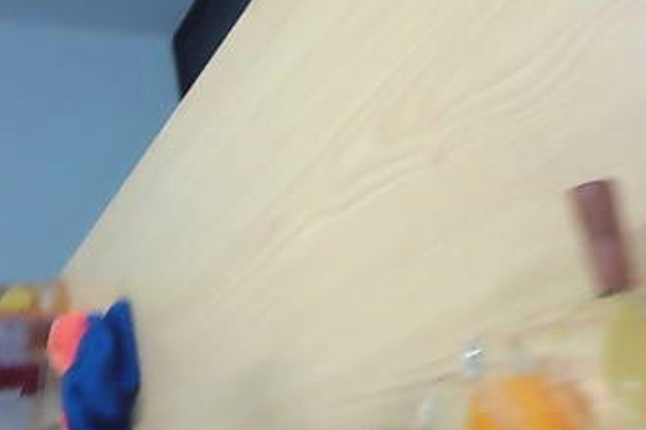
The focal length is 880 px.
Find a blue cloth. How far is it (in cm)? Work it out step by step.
Pixel: (102, 376)
Opposite edges: (63, 381), (139, 381)
Apparent size = 139 − 63 = 76 px
Real size ≈ 8.8 cm
Depth = focal length × real size / apparent size = 880 × 8.8 / 76 = 101.9 cm
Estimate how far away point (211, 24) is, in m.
2.85
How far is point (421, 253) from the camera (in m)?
0.53
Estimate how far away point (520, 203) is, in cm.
45.7
